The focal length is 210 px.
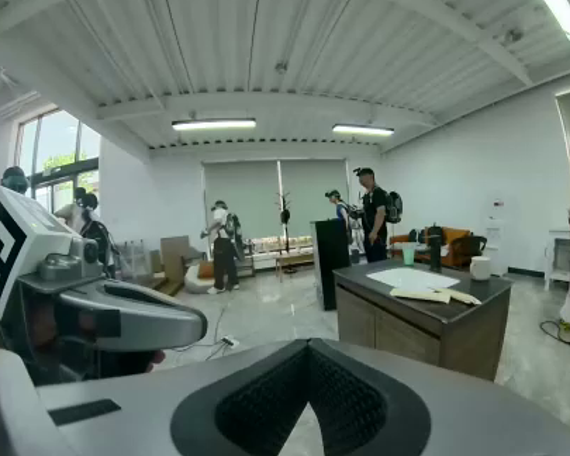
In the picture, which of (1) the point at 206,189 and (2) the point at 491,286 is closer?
(2) the point at 491,286

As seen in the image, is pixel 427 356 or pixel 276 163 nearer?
pixel 427 356

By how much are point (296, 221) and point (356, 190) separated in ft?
5.80

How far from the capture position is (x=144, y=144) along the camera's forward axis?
3.85 meters

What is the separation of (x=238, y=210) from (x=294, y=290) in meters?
2.40

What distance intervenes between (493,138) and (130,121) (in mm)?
5800

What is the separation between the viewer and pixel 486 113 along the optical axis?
2.28m

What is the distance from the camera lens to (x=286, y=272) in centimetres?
445.7

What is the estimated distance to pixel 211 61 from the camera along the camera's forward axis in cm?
197.2

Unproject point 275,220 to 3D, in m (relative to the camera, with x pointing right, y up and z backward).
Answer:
(-0.234, 0.180, -4.969)

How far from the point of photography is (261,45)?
1.81 m

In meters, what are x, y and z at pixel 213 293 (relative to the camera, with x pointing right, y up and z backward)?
(-1.222, -1.090, -3.455)

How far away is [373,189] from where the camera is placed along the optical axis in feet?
7.57

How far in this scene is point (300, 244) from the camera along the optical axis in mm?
4951

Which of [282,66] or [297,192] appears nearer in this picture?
[282,66]

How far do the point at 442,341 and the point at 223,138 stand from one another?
4.75m

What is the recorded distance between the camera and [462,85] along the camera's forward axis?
2117mm

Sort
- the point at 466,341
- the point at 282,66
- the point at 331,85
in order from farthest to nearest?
the point at 331,85
the point at 282,66
the point at 466,341

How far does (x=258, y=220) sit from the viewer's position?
4894 mm

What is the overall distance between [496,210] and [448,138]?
168.4 cm

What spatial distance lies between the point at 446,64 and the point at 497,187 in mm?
2025

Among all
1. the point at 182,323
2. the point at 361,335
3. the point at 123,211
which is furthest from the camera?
the point at 123,211

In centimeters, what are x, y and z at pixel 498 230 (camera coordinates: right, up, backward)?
(304.4, -1.3, -215.3)
